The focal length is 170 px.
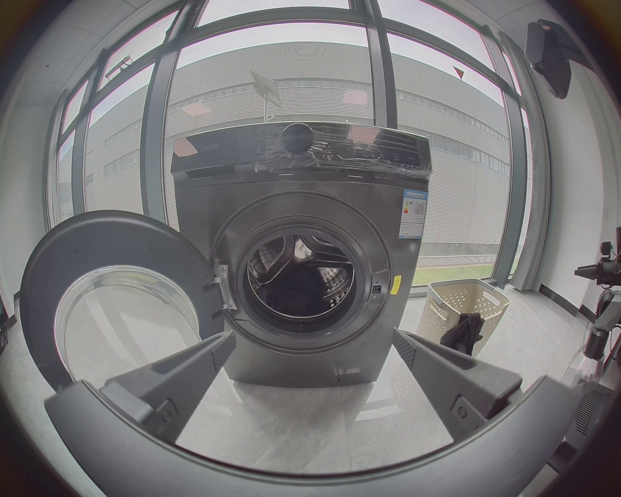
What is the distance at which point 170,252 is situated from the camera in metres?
0.253

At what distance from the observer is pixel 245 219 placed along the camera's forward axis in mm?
344

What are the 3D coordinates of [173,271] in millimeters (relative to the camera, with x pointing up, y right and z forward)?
(-44, -257, 262)

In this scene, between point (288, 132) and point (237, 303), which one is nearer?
point (288, 132)

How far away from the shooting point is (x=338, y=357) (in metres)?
0.470

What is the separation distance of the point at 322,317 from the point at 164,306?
1.359ft

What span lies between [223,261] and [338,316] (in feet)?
1.114

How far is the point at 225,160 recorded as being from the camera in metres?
0.292

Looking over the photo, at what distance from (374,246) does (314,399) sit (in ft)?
1.962

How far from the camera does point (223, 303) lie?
382 mm

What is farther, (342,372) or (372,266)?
(342,372)

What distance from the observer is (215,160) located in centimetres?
29.1

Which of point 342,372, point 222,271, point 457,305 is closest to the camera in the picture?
point 222,271

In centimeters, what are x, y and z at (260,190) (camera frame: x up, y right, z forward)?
(11.6, -10.0, 32.2)

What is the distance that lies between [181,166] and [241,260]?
0.253 meters

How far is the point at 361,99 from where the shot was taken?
774 millimetres

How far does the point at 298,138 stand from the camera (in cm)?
28.2

